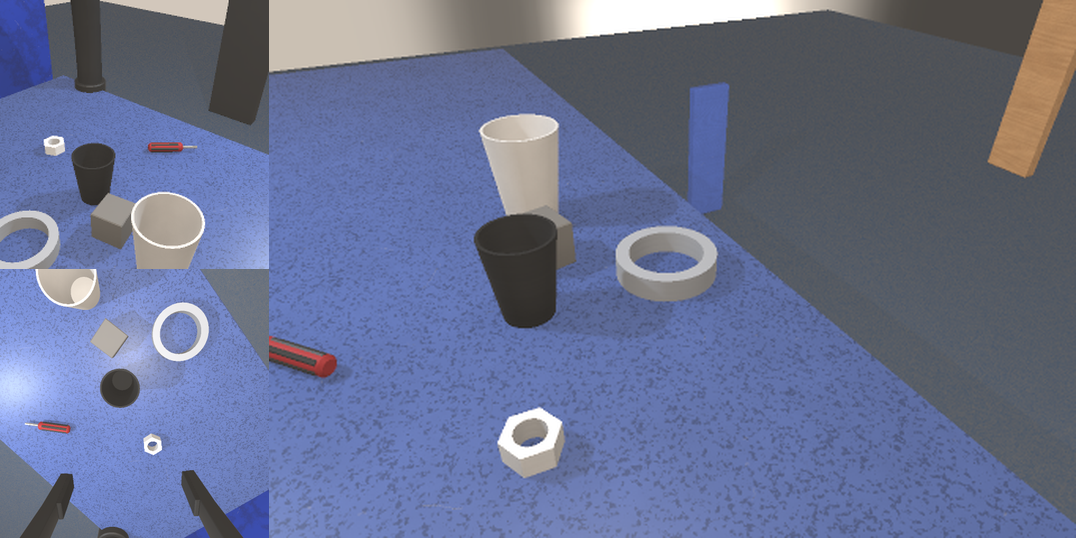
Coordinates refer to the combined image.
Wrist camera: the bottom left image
Question: Which is the closer of the two, the cup at (120, 388) or the cube at (108, 338)?
Answer: The cube.

Question: What distance separates the nut at (154, 447) from the camera?
Answer: 45.5 centimeters.

Question: What depth would a depth sensor at the camera report for the screwdriver at (52, 427)?
Answer: 42.7 centimeters.

Question: If you stretched a string from the screwdriver at (52, 427) straight to the cup at (120, 388), how long would it be?
Answer: 17.6 centimeters.

Question: Check the photo: how much farther is point (176, 505) than point (173, 373)?
Answer: 10.0 centimeters.

Question: Report the depth value at point (135, 472).
Answer: 48.5 centimeters.

